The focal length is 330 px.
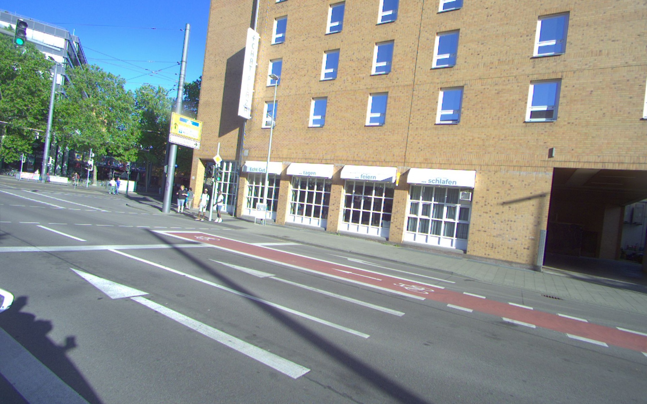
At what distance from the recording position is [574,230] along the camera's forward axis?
2448 cm

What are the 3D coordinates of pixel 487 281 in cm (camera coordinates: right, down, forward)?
(533, 222, 1087)

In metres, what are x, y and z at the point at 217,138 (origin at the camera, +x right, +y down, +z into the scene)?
(-8.12, -5.23, 25.05)

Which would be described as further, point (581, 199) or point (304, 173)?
point (581, 199)

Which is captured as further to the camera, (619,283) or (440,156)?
(440,156)

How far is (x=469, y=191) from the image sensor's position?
15.8 metres

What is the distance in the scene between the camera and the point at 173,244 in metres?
9.77

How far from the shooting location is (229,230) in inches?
643

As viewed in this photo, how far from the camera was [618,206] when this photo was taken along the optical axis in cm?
2582

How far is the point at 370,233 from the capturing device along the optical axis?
725 inches

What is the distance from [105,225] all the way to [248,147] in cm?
1236

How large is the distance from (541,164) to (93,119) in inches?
2401

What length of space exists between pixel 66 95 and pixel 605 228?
72147 millimetres

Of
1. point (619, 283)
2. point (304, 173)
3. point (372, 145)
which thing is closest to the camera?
point (619, 283)

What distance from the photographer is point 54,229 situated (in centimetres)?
948

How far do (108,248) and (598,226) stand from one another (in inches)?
1259

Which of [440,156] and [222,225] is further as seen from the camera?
[222,225]

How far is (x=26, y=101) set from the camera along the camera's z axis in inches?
1831

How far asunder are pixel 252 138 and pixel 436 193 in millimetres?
12991

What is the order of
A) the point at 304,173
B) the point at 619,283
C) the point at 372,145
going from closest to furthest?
the point at 619,283, the point at 372,145, the point at 304,173

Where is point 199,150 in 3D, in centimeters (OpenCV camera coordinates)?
(-979, -454, 2591)

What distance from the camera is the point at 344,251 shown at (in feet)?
44.6

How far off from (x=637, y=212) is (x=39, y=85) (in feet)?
237
